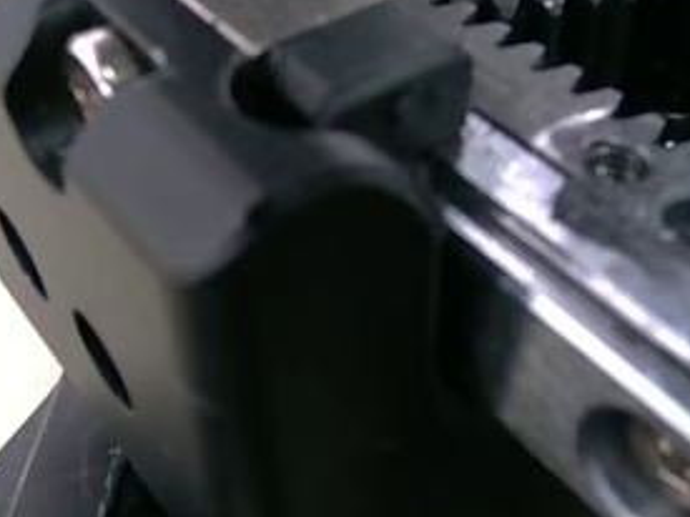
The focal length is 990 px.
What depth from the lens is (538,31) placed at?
0.188ft

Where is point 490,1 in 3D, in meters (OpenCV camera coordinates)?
(0.008, -0.015, 0.057)

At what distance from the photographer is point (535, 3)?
0.185 feet

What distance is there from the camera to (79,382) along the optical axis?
0.214ft

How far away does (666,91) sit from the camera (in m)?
0.065

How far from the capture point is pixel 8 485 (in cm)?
6.7

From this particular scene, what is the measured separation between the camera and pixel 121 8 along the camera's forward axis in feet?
0.173

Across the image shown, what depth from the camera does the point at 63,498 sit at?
0.065m

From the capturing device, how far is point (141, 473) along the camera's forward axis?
0.206ft

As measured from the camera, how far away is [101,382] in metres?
0.059
